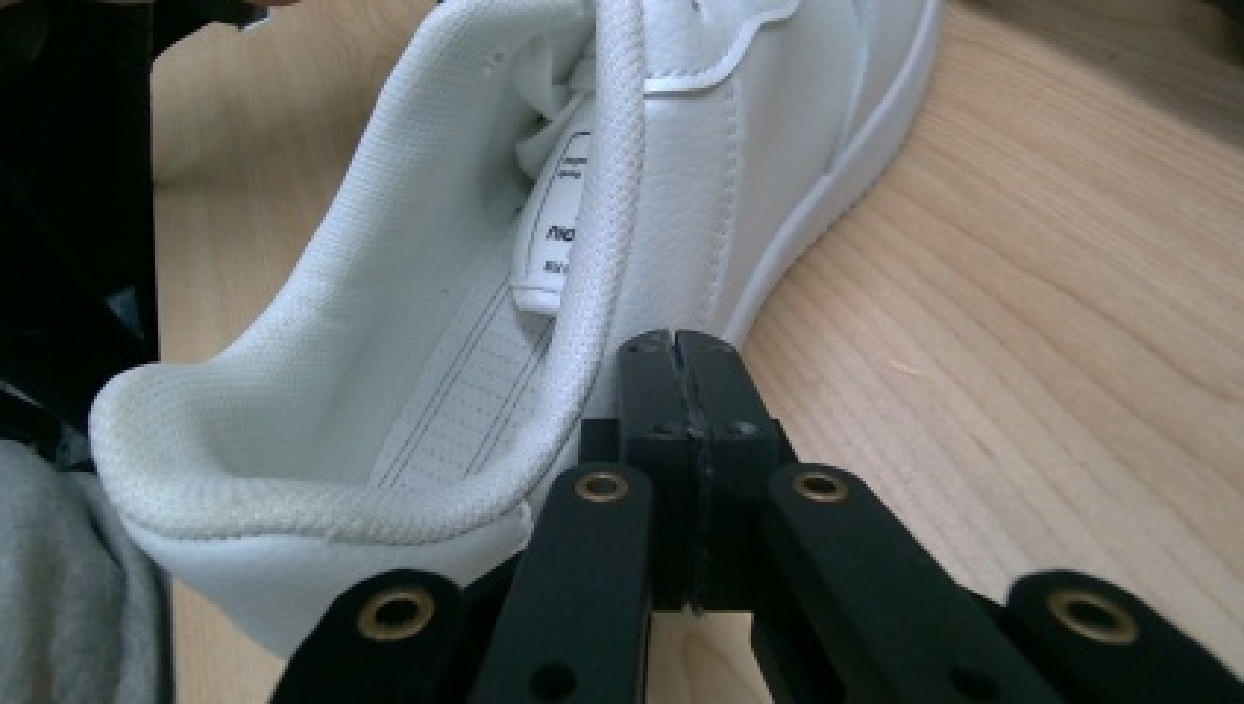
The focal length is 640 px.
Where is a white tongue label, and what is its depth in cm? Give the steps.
Position in the image: (550, 218)
Opposite edges: (532, 309), (564, 139)
Span in the image = sqrt((564 - 532)^2 + (309 - 139)^2) = 173 px
Physical span: about 4.8 cm
Depth = focal length * physical span / span in the image = 640 * 4.8 / 173 = 17.8 cm
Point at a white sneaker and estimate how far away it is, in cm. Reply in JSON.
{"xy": [338, 456], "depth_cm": 17.3}
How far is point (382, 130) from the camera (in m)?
0.161
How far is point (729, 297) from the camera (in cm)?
16.0
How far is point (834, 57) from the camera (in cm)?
16.5
